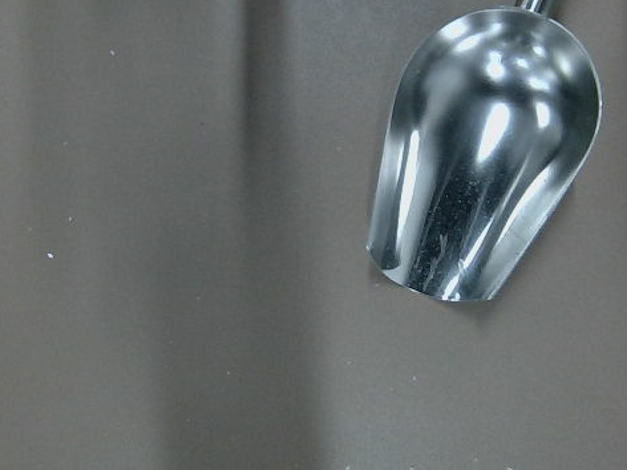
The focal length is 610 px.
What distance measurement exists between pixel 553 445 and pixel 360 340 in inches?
4.55

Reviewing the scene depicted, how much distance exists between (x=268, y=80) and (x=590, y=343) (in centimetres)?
22.3

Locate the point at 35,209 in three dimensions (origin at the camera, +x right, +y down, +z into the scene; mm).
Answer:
(-156, -15, 350)

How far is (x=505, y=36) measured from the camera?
0.292m

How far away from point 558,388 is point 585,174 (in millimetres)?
114

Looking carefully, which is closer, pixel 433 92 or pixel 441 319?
pixel 433 92

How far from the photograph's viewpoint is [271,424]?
1.107ft

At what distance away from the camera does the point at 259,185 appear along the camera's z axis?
338 mm

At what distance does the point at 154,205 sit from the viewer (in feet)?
1.127

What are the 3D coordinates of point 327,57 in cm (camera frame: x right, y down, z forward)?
(0.8, -9.7, 33.5)

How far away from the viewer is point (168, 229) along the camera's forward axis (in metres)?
0.343

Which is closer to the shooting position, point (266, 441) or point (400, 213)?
point (400, 213)

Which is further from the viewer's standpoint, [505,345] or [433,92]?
[505,345]

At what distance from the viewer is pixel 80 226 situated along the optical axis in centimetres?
34.8

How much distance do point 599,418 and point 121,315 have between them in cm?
26.4

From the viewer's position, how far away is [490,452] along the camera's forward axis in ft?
1.070

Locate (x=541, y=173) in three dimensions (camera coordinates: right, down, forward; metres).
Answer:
(0.112, -0.030, 0.298)

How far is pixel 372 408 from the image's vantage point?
0.332m

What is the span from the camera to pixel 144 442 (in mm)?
344

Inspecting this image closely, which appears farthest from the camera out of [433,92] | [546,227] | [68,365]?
[68,365]

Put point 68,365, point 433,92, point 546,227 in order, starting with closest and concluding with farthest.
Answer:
1. point 433,92
2. point 546,227
3. point 68,365

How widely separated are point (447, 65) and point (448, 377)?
0.534ft

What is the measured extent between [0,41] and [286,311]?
222mm
